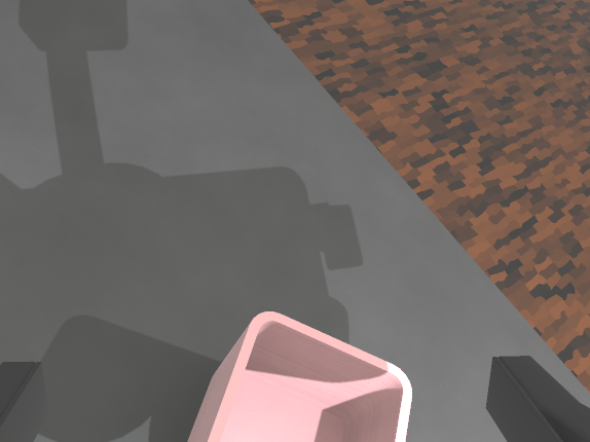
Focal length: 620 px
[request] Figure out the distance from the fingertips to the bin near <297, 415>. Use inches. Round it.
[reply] That's about 4 in.
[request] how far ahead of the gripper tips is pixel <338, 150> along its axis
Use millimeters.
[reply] 219 mm ahead.
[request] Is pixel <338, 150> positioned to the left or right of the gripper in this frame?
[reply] I'd say right.
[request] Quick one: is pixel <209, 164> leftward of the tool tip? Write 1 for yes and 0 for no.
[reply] 1
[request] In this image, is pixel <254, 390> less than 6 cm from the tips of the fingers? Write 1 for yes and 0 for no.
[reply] 0
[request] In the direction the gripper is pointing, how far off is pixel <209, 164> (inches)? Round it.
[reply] Roughly 7 in.
